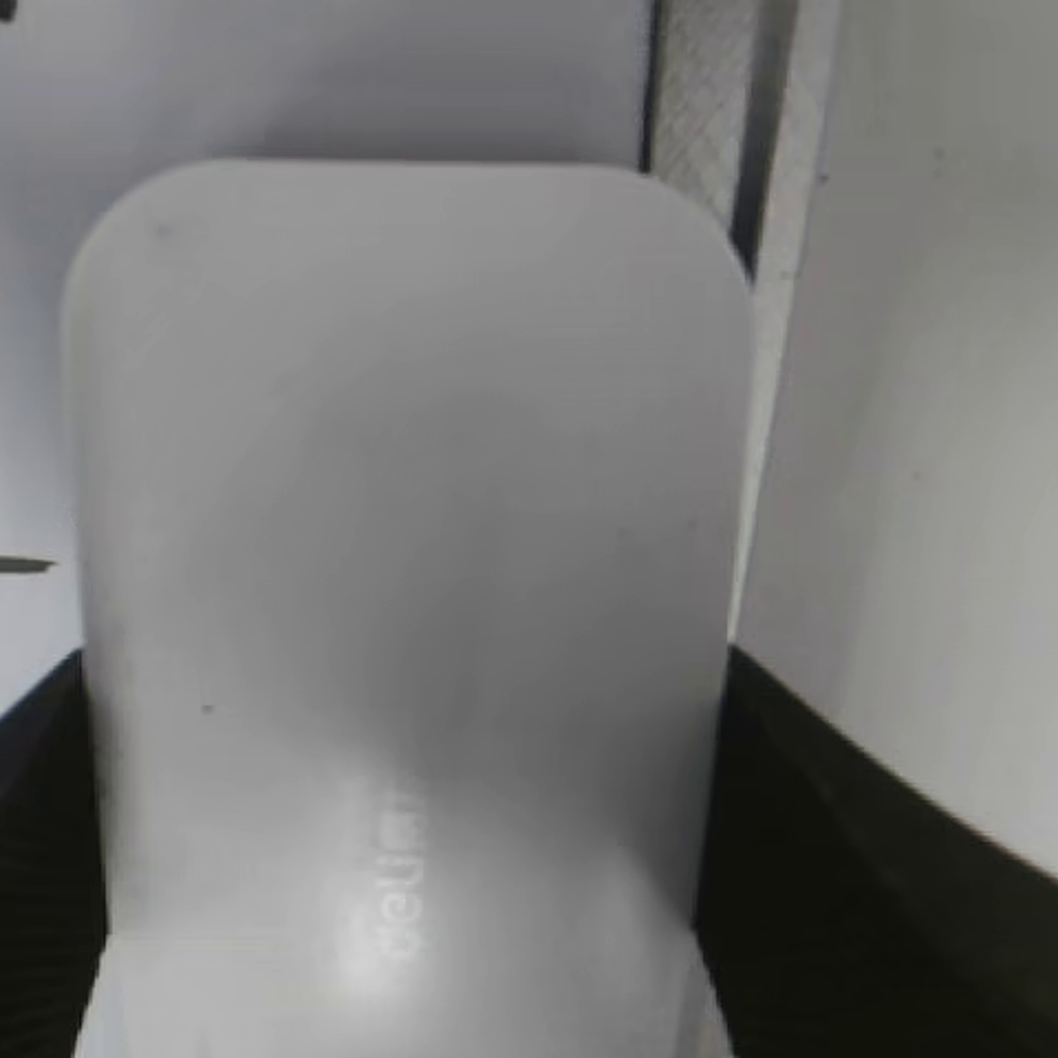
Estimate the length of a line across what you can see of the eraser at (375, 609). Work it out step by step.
Physical size ≈ 5.9 cm
Edges: (84, 609), (726, 609)
Size in the image = 726 - 84 = 642 px
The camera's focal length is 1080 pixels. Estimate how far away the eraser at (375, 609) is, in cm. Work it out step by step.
Distance = focal length · physical size / size in the image = 1080 · 5.9 / 642 = 9.9 cm
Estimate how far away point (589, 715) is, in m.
0.10
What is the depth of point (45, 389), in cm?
13.1
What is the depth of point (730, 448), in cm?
9.6
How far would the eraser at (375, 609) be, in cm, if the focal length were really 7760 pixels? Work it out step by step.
Distance = focal length · physical size / size in the image = 7760 · 5.9 / 642 = 71.3 cm
